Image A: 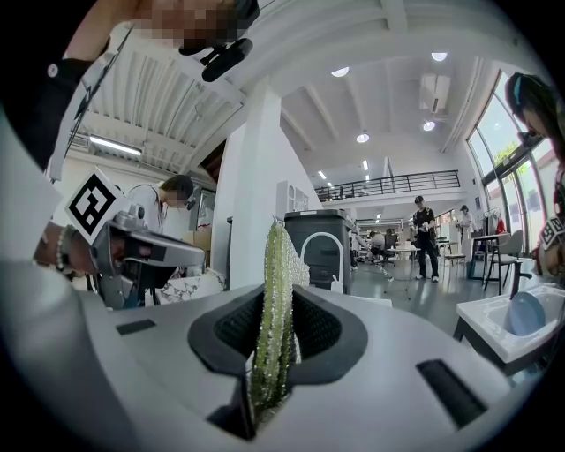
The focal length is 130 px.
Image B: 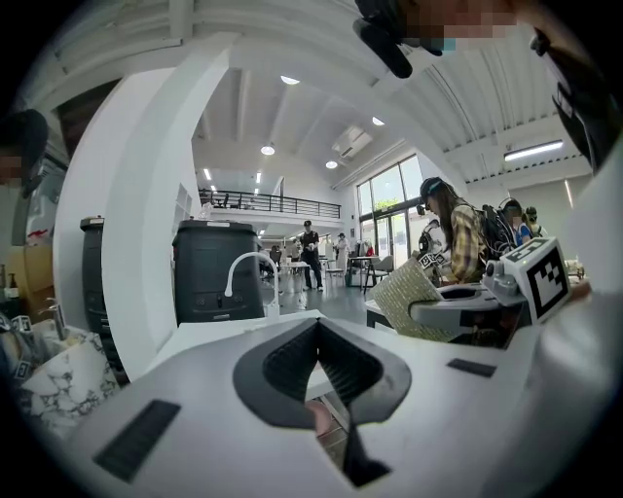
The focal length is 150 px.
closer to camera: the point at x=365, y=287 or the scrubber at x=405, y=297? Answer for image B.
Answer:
scrubber at x=405, y=297
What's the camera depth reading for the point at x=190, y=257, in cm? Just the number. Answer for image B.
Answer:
69.3
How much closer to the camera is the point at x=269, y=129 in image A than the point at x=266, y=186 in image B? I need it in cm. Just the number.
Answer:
459.0
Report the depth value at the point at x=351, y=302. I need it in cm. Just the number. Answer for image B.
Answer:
242.0
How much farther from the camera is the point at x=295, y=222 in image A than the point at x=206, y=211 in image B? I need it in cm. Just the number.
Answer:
34.5
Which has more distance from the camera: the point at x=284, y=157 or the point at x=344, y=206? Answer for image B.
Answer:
point at x=344, y=206
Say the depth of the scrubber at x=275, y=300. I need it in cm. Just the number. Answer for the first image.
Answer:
7.3
